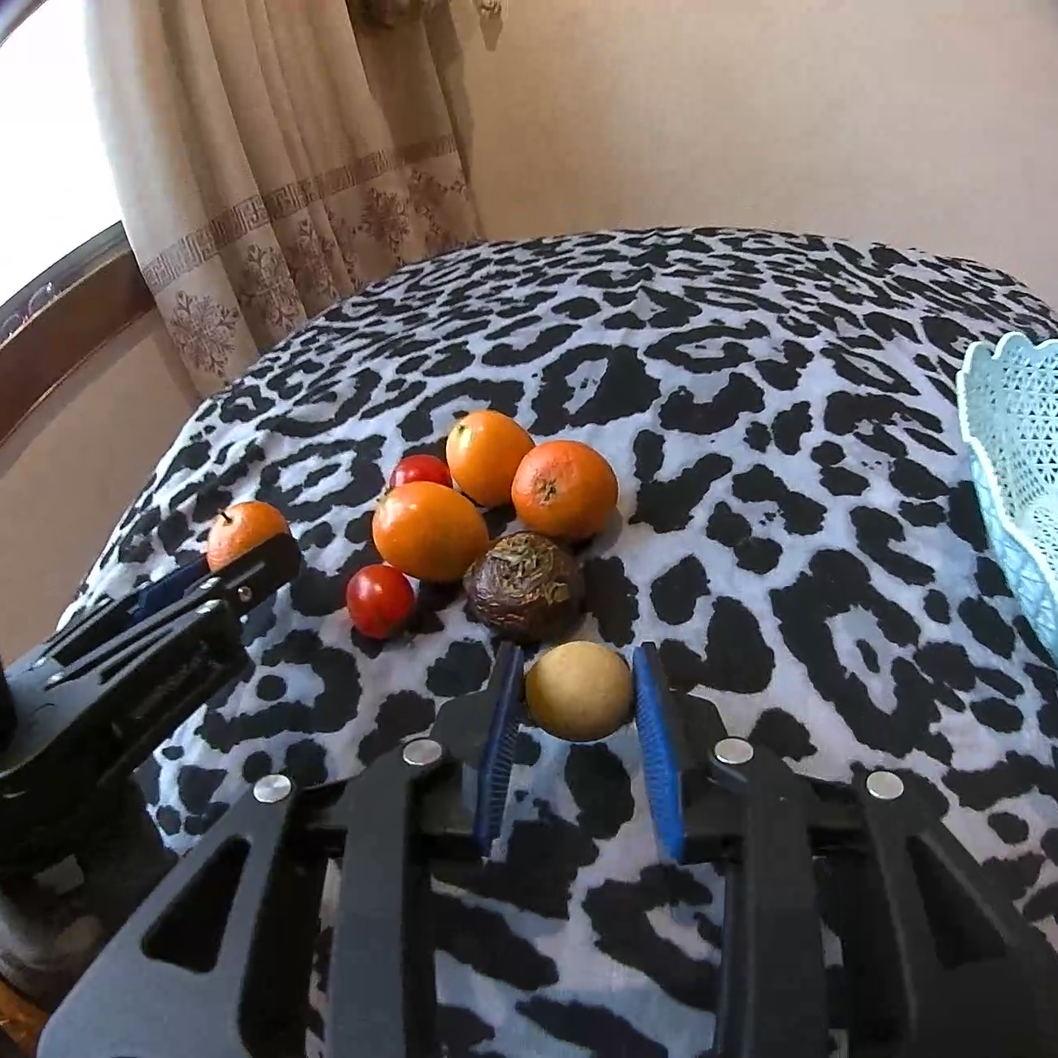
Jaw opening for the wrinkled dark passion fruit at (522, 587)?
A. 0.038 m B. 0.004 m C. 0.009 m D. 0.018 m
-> A
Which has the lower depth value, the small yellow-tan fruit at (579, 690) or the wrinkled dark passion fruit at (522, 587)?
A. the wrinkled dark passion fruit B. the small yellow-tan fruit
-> B
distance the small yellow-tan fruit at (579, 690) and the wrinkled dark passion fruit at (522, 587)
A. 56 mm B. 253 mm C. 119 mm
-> A
